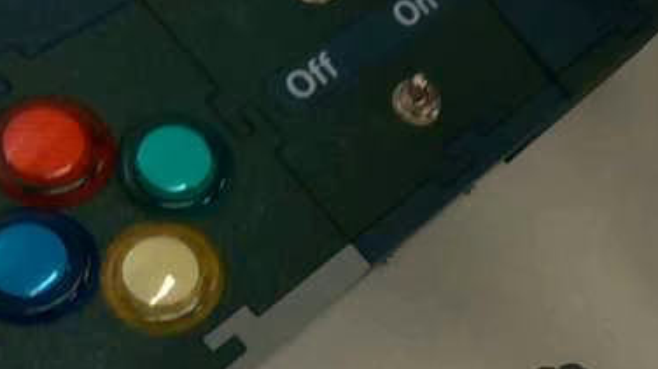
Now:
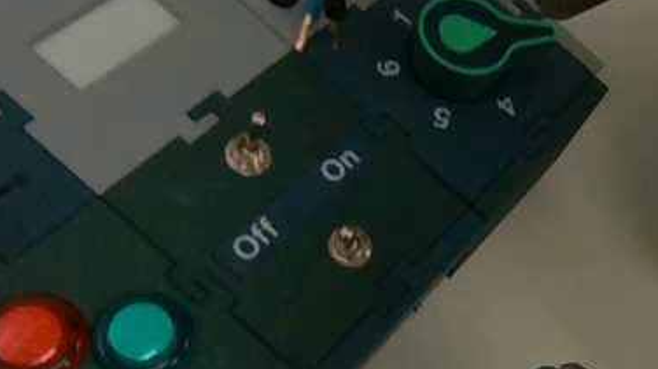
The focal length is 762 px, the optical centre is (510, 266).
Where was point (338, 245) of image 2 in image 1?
[404, 98]
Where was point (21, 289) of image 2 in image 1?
[42, 89]
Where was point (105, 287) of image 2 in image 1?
[138, 103]
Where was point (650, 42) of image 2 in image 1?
out of view
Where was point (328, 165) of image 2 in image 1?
[401, 6]
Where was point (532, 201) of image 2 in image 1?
[604, 96]
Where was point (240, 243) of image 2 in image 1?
[294, 78]
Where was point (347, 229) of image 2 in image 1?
[419, 82]
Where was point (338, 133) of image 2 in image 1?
out of view
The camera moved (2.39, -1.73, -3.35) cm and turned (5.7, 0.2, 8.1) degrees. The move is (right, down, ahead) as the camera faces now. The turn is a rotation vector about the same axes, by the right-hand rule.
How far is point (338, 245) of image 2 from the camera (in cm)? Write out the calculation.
Match in image 1: (404, 98)
Lens distortion: small
With the camera's turn undone = (404, 98) rotated by (-5.7, -0.2, -8.1) degrees = (386, 192)
Shift in y = 192 - 245 = -53 px
Pixels from centre = 192 - 266 = -74 px
Depth = (focal length * move down - pixels from centre * move ahead) / shift = (762 * (-1.73) - (-74) * (-3.35)) / (-53) = (-1318.26 - 247.9) / (-53) = -1566.16 / (-53) = 29.6 cm
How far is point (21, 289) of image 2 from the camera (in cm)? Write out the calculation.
Match in image 1: (42, 89)
Lens distortion: small
With the camera's turn undone = (42, 89) rotated by (-5.7, -0.2, -8.1) degrees = (30, 233)
Shift in y = 233 - 289 = -56 px
Pixels from centre = 233 - 266 = -33 px
Depth = (focal length * move down - pixels from centre * move ahead) / shift = (762 * (-1.73) - (-33) * (-3.35)) / (-56) = (-1318.26 - 110.55) / (-56) = -1428.81 / (-56) = 25.5 cm
